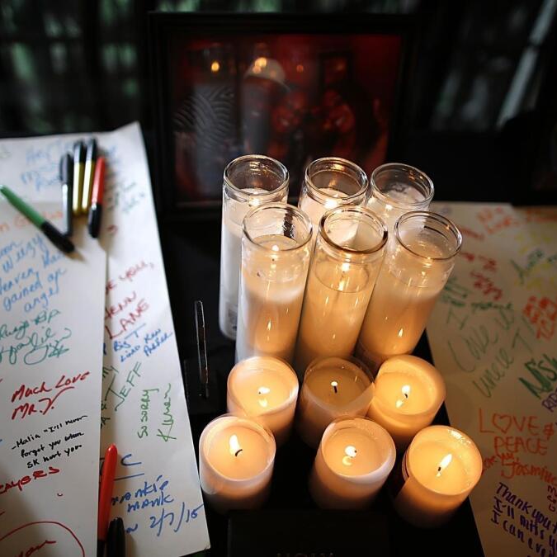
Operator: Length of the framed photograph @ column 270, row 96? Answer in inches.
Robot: 12in
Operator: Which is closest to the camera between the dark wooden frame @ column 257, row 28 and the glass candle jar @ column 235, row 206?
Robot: the glass candle jar
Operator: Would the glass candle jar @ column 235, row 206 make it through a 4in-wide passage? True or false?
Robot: true
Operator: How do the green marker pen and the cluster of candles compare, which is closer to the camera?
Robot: the cluster of candles
